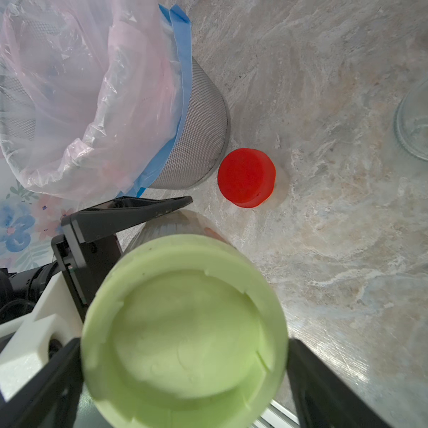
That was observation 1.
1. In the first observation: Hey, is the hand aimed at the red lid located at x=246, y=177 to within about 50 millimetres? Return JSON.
{"value": false}
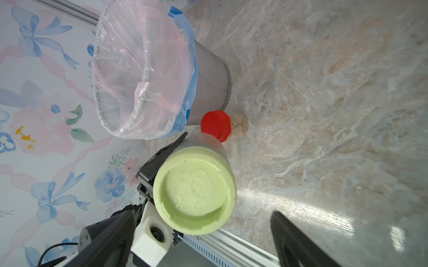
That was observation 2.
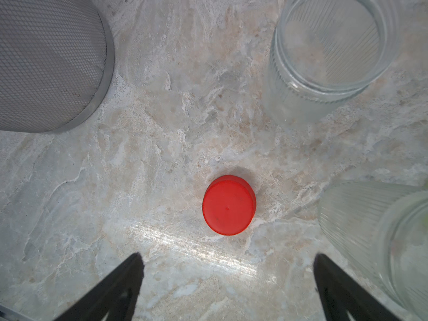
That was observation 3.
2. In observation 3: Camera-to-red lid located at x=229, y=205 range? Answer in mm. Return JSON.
{"value_mm": 223}
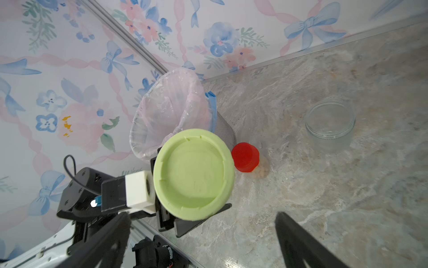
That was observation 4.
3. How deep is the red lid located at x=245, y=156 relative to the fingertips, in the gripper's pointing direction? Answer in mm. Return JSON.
{"value_mm": 258}
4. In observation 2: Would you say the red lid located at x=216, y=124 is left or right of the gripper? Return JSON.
{"value": "right"}
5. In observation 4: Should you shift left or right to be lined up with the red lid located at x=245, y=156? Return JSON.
{"value": "right"}
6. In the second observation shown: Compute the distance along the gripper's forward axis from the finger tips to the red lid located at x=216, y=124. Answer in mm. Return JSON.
{"value_mm": 245}
